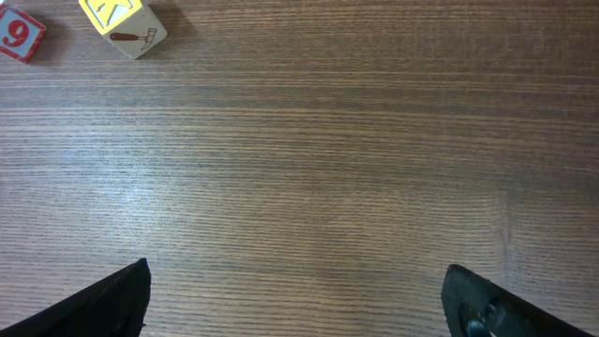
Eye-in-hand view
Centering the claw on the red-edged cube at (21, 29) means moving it 178 millimetres left and 71 millimetres up.
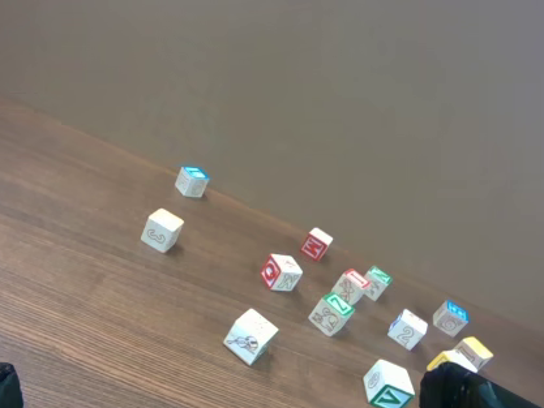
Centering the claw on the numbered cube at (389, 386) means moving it 139 millimetres right and 207 millimetres down.
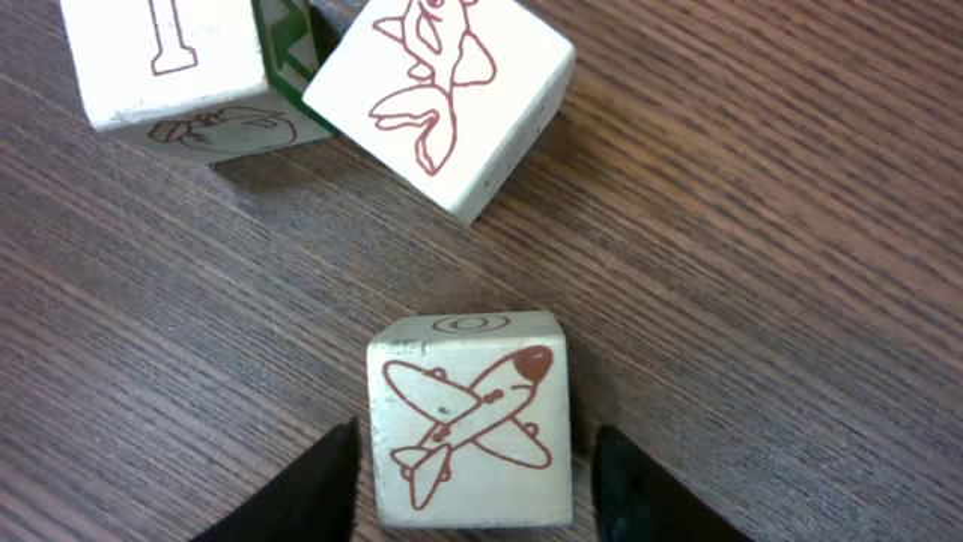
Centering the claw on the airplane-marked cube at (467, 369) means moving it 1 millimetre left and 26 millimetres up.
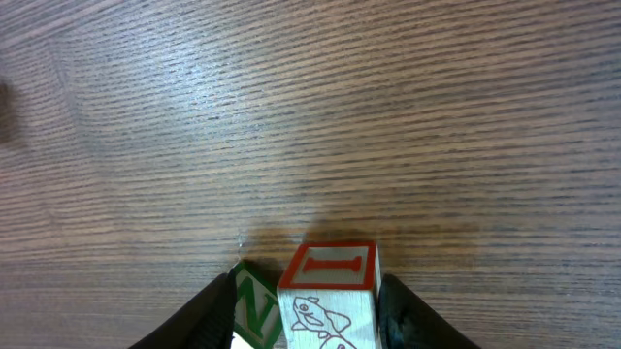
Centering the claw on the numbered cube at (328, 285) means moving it 6 millimetres right and 2 millimetres up.
